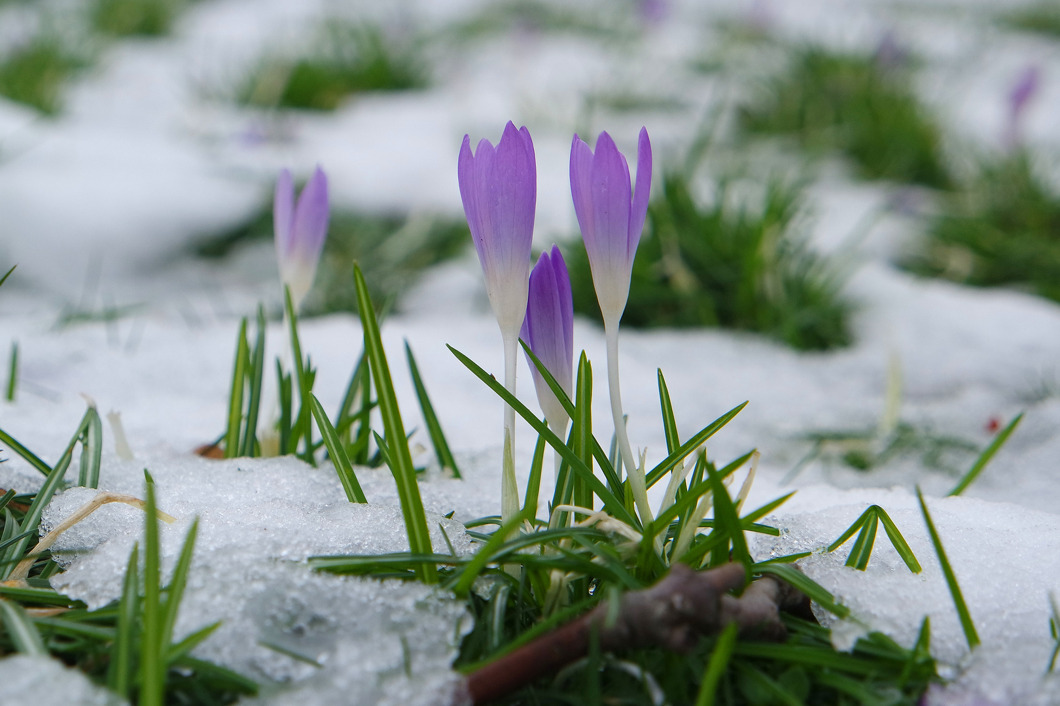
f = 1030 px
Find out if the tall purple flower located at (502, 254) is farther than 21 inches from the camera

no

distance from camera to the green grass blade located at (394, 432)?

9.2 inches

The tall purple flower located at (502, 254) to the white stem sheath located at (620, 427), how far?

1.9 inches

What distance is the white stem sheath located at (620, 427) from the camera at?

9.4 inches

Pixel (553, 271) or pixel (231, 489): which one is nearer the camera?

pixel (553, 271)

